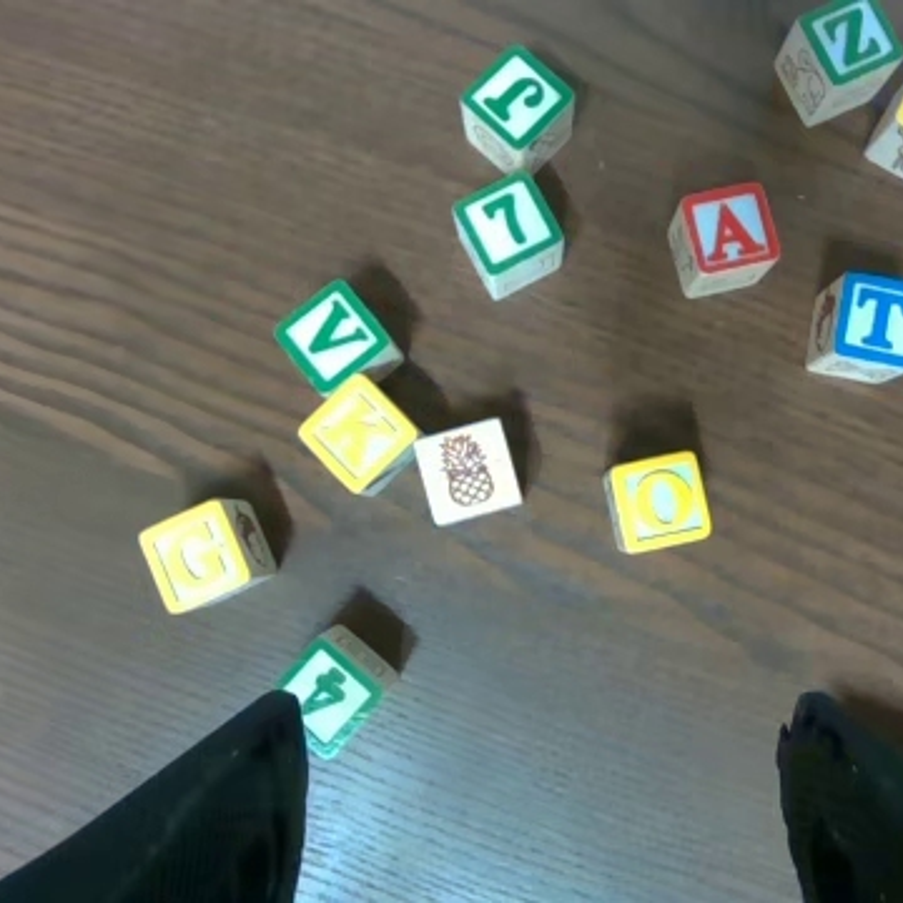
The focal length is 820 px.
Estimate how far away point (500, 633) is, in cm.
29.9
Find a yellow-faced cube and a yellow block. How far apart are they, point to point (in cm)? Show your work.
Yellow-faced cube: pixel (206, 548), depth ≈ 27.1 cm
Yellow block: pixel (357, 435), depth ≈ 27.4 cm
Difference across the image ≈ 6.2 cm
Depth difference = 27.4 - 27.1 = 0.3 cm
Distance = sqrt(difference across the image^2 + depth difference^2) = sqrt(6.2^2 + 0.3^2) = 6.2 cm
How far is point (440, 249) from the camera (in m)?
0.312
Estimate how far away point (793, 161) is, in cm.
31.6
